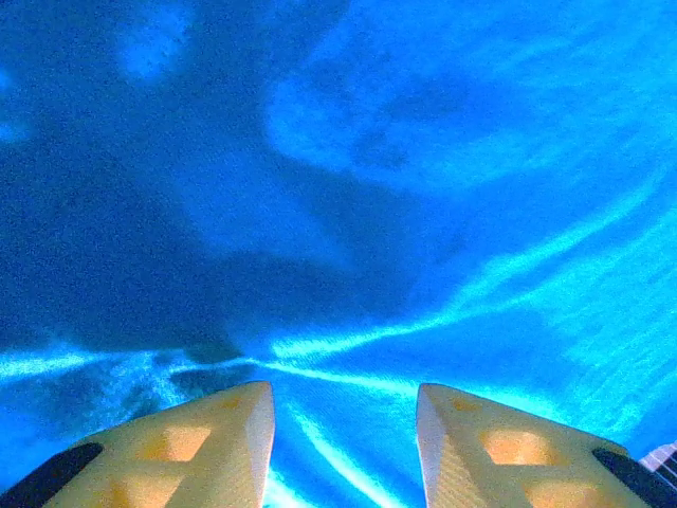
### Estimate the distance that separates the spot at pixel (182, 279) and the spot at pixel (176, 55). Give it in centimetres.
3.8

### At what distance from the camera does the spot at pixel (490, 61) appear, in centimetres?
8.5

### distance from camera to the spot at pixel (637, 209), in centimetres?
14.8

